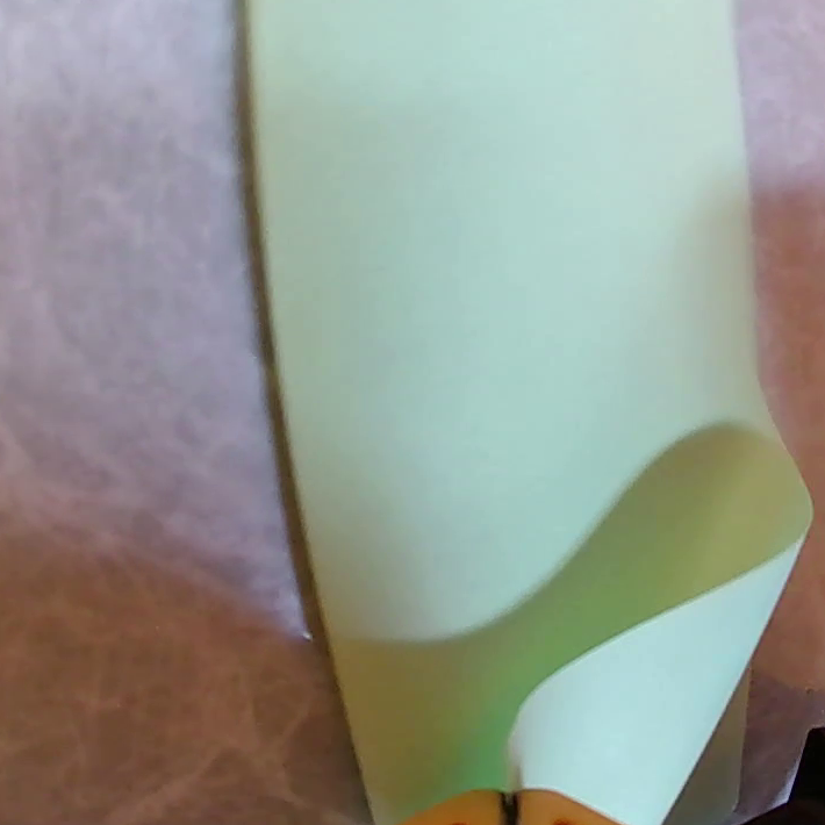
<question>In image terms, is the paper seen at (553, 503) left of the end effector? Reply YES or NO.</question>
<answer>NO</answer>
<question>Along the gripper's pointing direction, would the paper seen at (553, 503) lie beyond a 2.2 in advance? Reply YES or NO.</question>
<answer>NO</answer>
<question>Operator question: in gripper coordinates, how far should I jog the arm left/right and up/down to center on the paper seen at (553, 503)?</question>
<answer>0.6 in to the right / 1.0 in up</answer>
